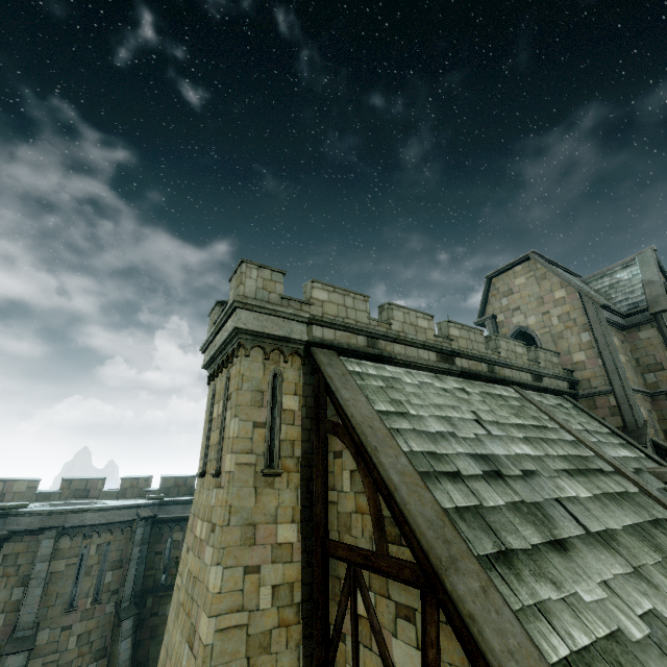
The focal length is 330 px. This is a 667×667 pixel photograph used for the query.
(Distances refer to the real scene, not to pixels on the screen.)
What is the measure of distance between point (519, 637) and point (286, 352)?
22.7 ft

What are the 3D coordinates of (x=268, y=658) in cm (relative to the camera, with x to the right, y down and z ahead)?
(-125, 624, 641)

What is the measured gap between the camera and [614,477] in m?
10.0

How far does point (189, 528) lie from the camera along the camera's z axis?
9344mm

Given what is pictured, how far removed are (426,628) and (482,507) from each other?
92.4 inches

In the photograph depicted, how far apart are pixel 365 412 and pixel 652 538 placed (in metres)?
7.44

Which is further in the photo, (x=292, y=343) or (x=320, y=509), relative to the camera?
(x=292, y=343)

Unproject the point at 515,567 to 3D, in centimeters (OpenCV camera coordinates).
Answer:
(293, 377, 538)

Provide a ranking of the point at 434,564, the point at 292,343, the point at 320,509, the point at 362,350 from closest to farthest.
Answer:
the point at 434,564, the point at 320,509, the point at 292,343, the point at 362,350

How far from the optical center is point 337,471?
7.64 metres

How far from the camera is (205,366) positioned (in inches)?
441

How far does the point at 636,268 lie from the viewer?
62.5 ft

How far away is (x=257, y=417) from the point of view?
812 centimetres

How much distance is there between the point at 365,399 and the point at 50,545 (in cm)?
1743

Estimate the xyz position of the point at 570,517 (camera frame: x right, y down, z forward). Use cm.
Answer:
(515, 399, 724)

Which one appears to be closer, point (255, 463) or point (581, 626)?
point (581, 626)

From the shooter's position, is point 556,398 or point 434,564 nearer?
point 434,564

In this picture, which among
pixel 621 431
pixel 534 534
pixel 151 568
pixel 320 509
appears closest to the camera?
pixel 534 534

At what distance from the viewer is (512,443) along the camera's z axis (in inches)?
368

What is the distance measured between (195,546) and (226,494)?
2399mm

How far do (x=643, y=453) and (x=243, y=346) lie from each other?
15825 mm

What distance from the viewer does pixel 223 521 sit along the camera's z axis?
6957 millimetres

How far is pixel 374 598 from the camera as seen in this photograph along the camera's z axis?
591 cm
